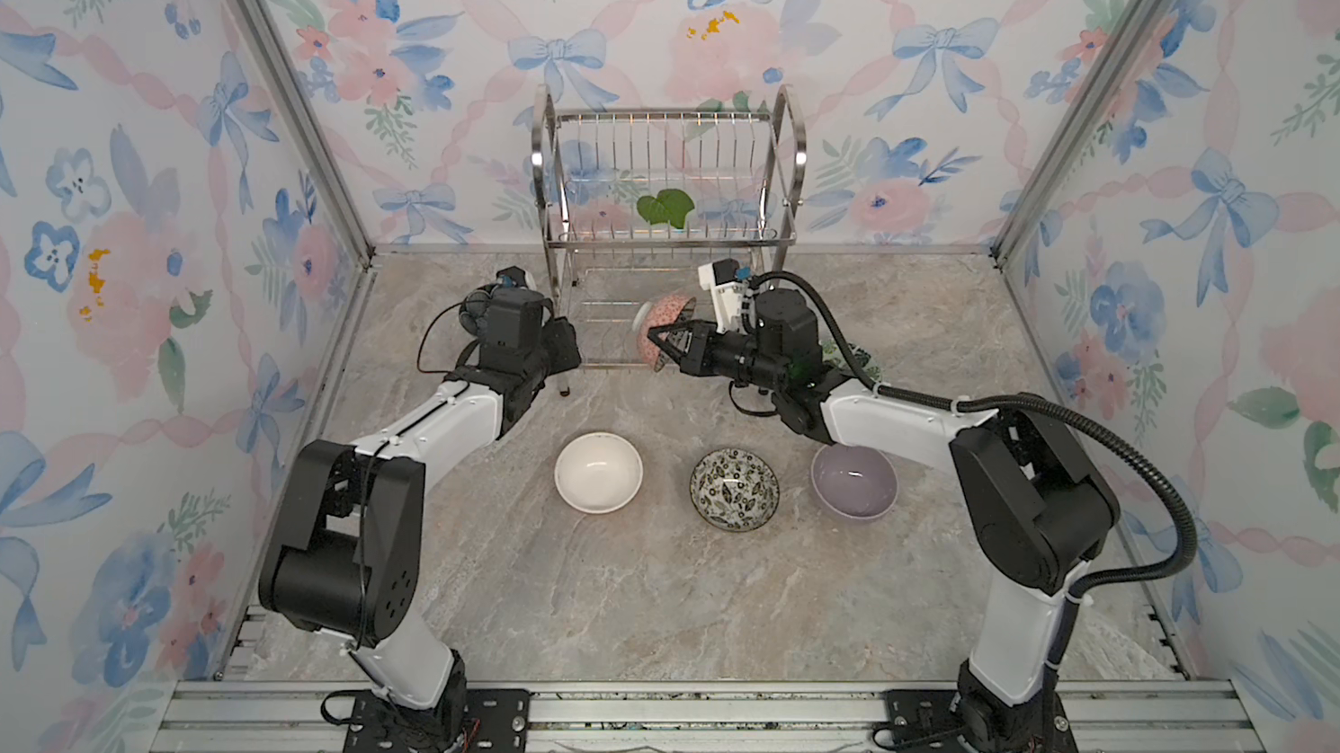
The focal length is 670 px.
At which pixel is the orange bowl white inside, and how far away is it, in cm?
(599, 472), 93.1 cm
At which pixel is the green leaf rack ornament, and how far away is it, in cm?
(670, 204), 90.3 cm
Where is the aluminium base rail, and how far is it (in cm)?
(189, 727), 76.9 cm
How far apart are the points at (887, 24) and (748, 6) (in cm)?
20.0
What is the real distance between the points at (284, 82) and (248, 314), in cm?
34.1
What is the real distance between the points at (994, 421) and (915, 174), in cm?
70.8
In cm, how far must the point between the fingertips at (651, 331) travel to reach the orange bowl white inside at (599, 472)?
21.4
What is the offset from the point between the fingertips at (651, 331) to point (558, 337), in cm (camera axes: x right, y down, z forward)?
-11.9, 0.7, -3.3
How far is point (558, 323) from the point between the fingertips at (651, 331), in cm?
12.5
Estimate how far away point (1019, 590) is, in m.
0.55
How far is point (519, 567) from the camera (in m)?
0.87
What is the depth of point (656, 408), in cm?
102.0
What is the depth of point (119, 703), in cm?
69.8
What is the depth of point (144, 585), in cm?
72.5
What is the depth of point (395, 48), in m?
0.97
